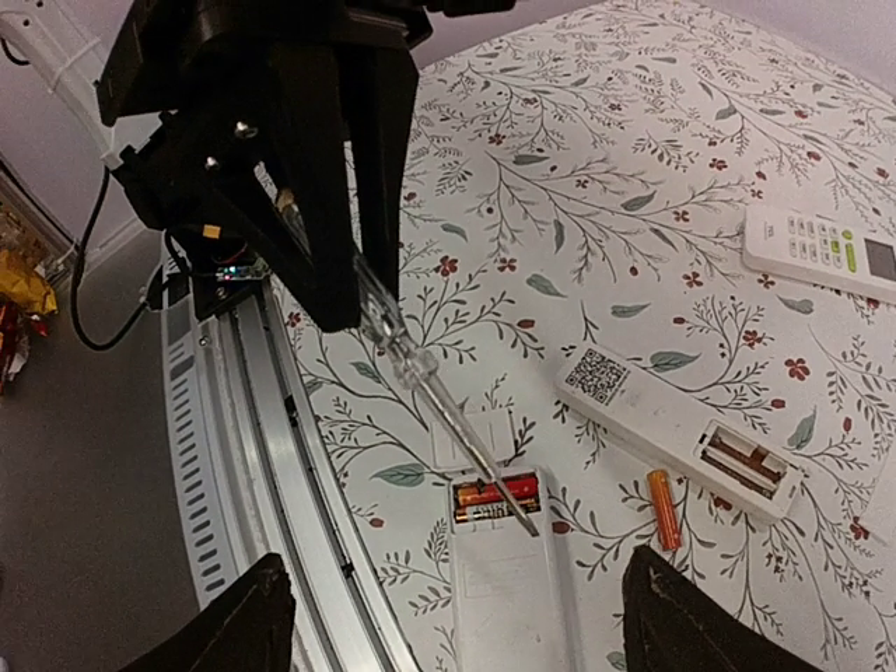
Suppose the image is cut down the middle and the two halves trade places. Would the white remote control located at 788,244 then sit in the left-hand half? Yes.
Horizontally speaking, is the red-orange battery located at 471,496 between the white remote control and the right edge of the image? No.
Which direction, right or left from the camera's perspective, does the red-orange battery located at 471,496 travel if someone pushes it directly away from the orange battery located at 658,479? Left.
